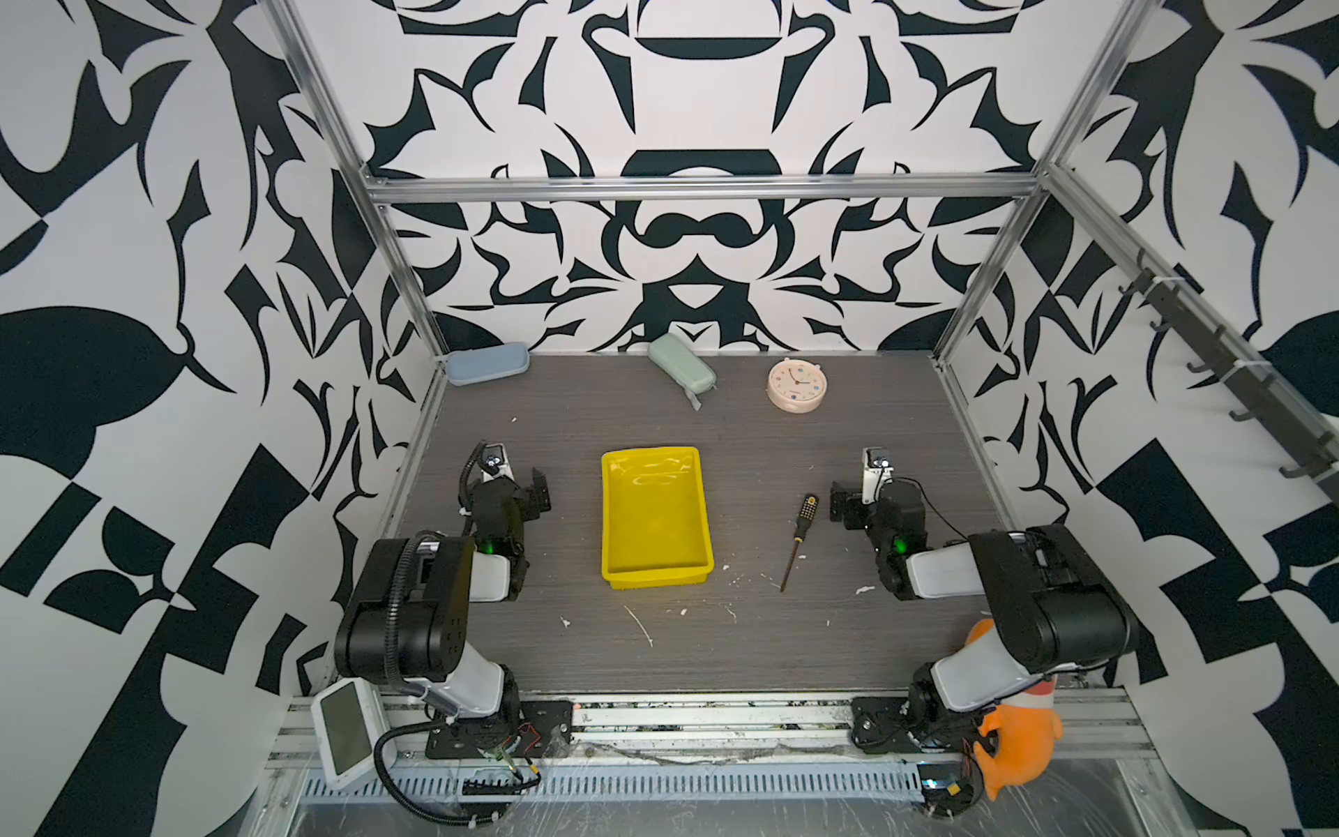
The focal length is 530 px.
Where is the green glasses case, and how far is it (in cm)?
(695, 379), 115.4 cm
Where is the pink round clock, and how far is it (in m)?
(795, 386), 1.143 m
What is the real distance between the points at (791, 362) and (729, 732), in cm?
73.4
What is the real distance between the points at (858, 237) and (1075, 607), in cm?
78.4
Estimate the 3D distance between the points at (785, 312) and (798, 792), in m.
0.882
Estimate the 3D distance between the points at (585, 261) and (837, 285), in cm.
54.2
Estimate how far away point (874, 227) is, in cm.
103.7
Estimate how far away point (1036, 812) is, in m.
0.690
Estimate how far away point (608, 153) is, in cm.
92.6
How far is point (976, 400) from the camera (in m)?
1.172
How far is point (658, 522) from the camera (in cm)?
96.2
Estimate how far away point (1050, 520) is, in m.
0.931
